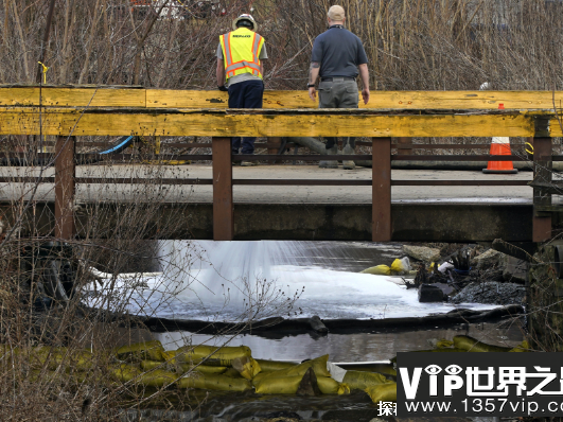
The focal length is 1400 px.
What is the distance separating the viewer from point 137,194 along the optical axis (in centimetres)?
1196

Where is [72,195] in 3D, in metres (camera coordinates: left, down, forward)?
(1.73, -0.13, 11.59)

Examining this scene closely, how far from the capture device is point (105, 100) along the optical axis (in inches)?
684

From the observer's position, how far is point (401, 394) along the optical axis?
9.54 meters

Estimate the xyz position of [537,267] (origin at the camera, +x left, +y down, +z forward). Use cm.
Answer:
(-240, 53, 1318)

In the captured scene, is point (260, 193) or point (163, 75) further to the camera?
point (163, 75)

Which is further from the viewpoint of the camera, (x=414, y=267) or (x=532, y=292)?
(x=414, y=267)

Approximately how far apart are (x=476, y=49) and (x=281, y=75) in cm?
491

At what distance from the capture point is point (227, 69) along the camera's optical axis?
1528 centimetres

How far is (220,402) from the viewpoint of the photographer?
506 inches

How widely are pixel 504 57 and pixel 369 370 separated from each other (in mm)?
18429

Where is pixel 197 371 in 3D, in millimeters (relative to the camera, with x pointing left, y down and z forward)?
(769, 1476, 12871)

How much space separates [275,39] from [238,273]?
12.8 m

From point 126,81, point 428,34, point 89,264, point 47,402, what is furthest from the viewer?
point 428,34

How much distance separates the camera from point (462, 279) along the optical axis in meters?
23.9

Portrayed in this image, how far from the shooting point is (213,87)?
31.7 metres

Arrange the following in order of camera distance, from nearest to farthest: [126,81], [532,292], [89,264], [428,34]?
[89,264] < [532,292] < [126,81] < [428,34]

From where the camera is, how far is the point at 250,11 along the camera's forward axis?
3518 centimetres

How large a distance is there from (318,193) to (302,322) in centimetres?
586

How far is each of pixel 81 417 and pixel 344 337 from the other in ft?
28.4

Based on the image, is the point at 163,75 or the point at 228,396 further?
the point at 163,75

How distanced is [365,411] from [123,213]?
277 cm

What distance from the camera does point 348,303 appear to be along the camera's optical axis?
868 inches
